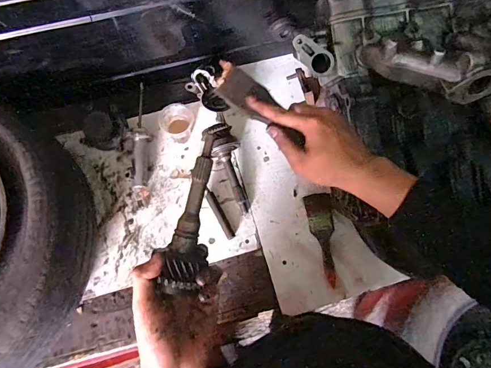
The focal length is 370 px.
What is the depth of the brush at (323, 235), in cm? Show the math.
Edge pixels: (313, 193), (335, 288)
Actual span across the view ≈ 19.6 cm
Apparent span = sqrt((335 - 313)^2 + (288 - 193)^2) = 98 px
Distance from the camera = focal length * actual span / apparent span = 370 * 19.6 / 98 = 74.0 cm
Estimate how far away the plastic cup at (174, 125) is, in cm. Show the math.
Edge pixels: (177, 103), (177, 143)
Actual span across the view ≈ 8.7 cm
Apparent span = 143 - 103 = 40 px
Distance from the camera = focal length * actual span / apparent span = 370 * 8.7 / 40 = 80.5 cm
